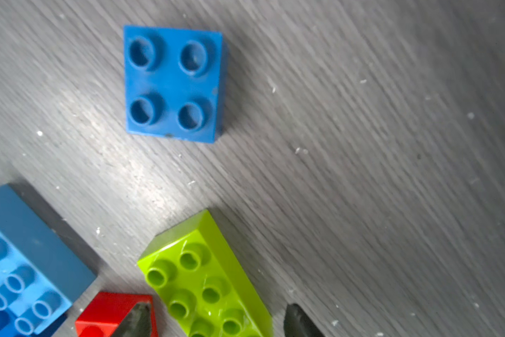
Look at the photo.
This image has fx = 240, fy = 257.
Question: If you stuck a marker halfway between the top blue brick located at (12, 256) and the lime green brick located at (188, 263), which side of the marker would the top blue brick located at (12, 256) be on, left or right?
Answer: left

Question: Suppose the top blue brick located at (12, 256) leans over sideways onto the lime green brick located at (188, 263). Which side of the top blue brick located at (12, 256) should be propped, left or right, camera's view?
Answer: right

